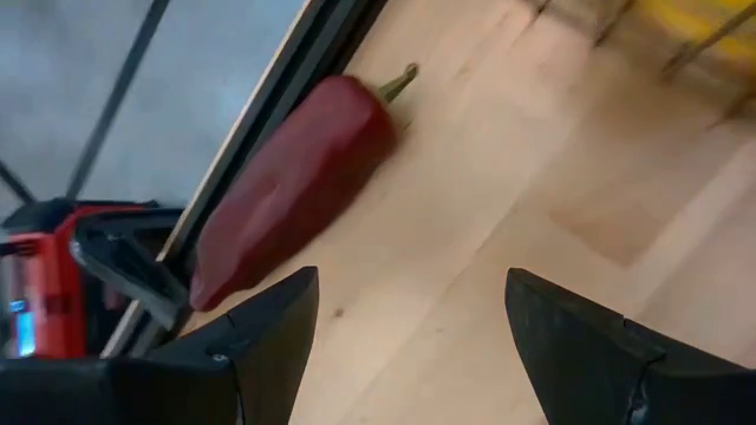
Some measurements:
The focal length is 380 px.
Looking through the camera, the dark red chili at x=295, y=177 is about 5.9 in away.
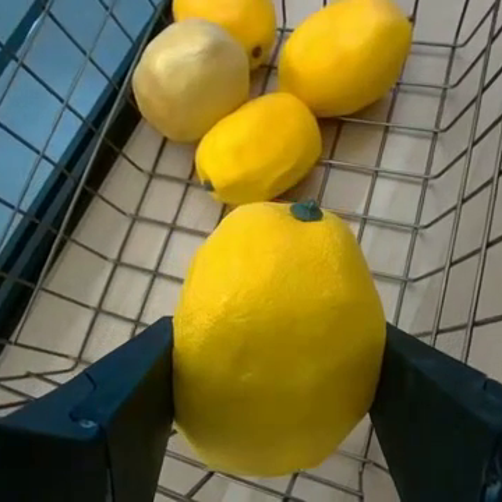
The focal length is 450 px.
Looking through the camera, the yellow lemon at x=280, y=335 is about 3.2 in away.
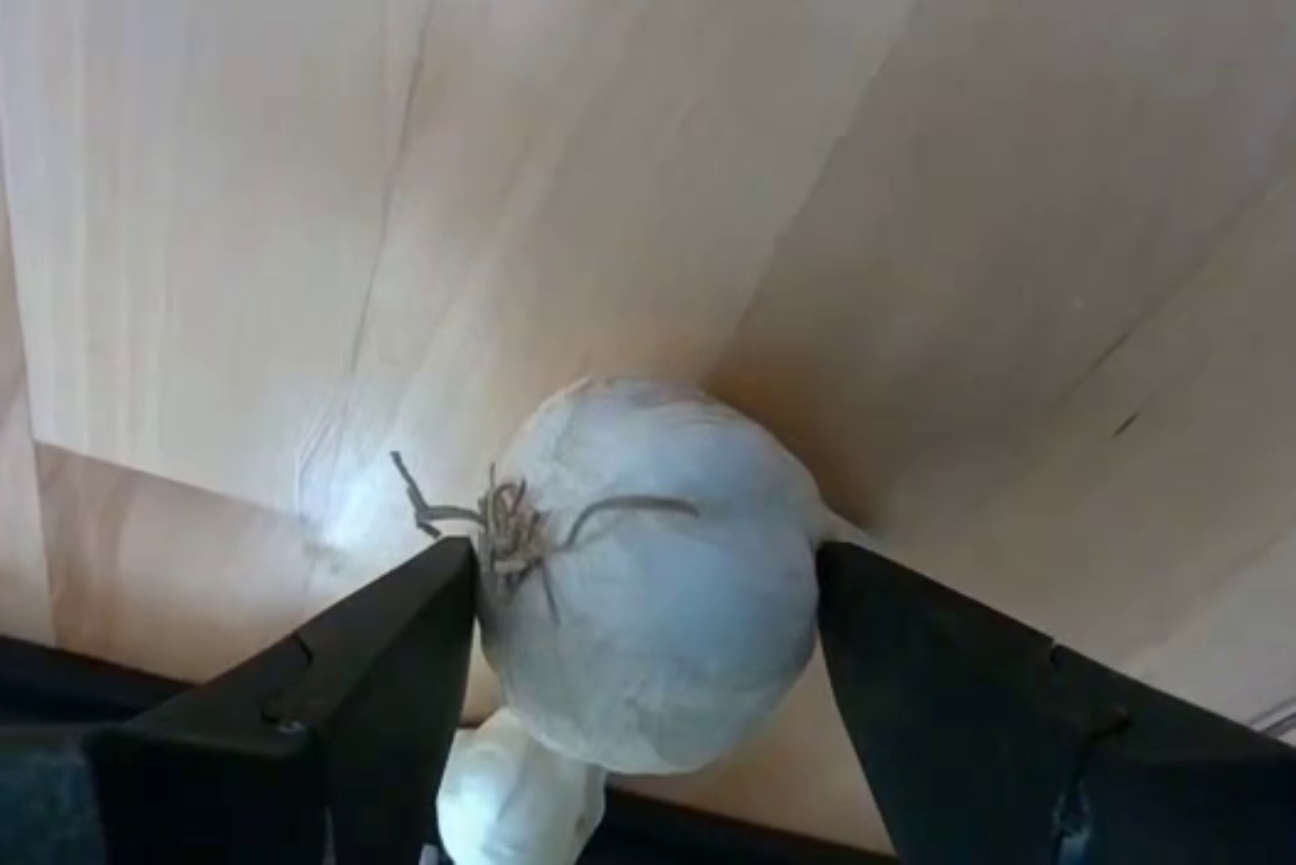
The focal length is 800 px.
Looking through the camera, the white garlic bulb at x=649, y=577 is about 3.6 in away.
